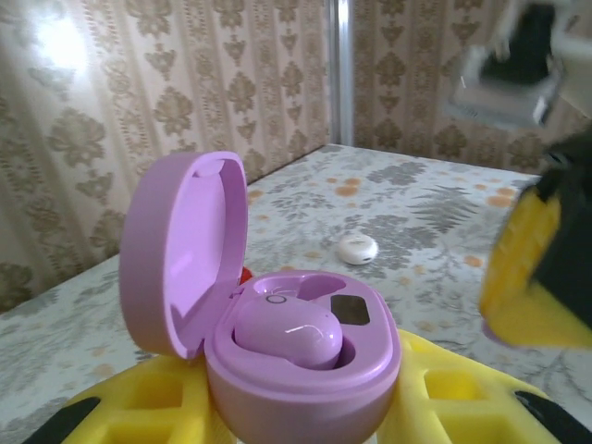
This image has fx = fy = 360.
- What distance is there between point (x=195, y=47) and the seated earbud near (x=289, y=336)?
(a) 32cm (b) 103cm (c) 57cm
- (c) 57cm
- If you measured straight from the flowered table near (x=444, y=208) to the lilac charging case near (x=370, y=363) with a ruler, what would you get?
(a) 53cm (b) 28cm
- (a) 53cm
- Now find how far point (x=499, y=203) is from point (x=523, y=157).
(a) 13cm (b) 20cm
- (b) 20cm
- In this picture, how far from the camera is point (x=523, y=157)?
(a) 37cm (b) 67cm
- (b) 67cm
